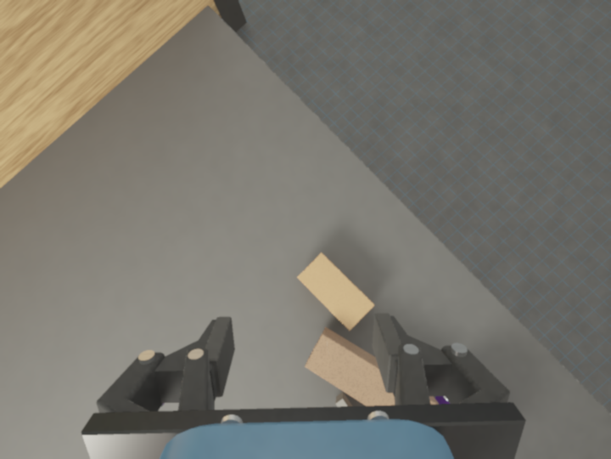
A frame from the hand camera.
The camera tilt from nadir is 11°.
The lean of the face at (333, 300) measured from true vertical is 90°.
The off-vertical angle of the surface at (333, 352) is 90°.
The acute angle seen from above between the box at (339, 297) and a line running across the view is 45°.
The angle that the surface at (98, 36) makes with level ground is 90°.
